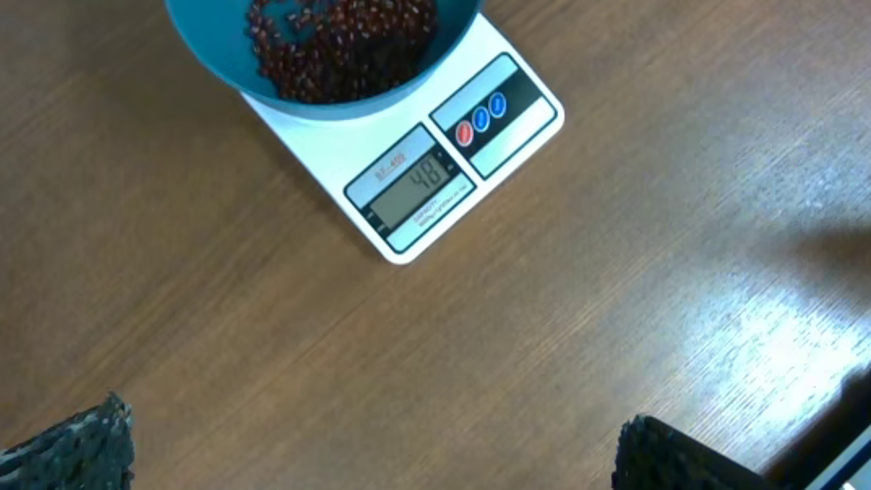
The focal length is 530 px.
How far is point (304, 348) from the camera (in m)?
0.342
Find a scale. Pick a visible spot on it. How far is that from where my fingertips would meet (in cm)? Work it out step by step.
Where the fingertips would meet: pixel (378, 440), depth ≈ 9.5 cm
Scale: pixel (409, 163), depth ≈ 33.5 cm
Ahead = object depth − fingertip depth = 33.5 − 9.5 = 24.0 cm
Right of the fingertips ≈ 1.7 cm
Down from the fingertips ≈ -9.1 cm
Total distance = √(ahead² + right² + down²) = √(24.0² + 1.7² + (-9.1)²) = 25.7 cm
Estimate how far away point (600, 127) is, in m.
0.358
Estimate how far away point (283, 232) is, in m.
0.351
